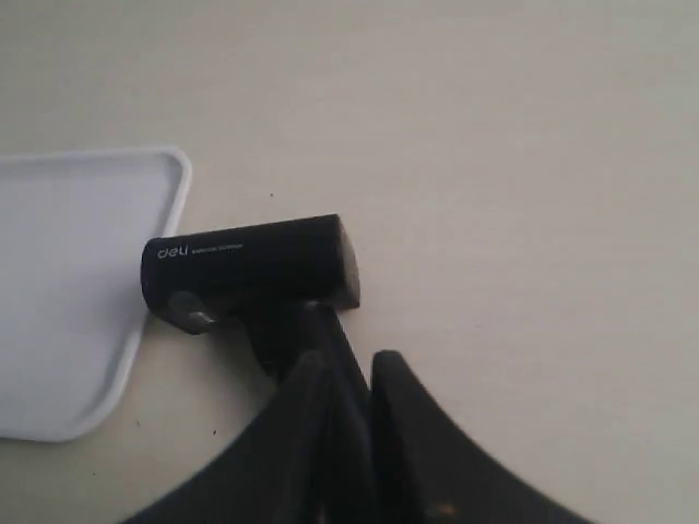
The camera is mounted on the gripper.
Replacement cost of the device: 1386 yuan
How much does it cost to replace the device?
1386 yuan
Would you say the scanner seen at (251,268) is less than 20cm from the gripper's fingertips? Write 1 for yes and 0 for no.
1
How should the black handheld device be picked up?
Grip it firmly around its handle and lift it gently without knocking its head.
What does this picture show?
A black deli-branded handheld scanner lies on a pale surface beside a white tray, with a dark gripper reaching in from the bottom edge.
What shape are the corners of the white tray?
Rounded
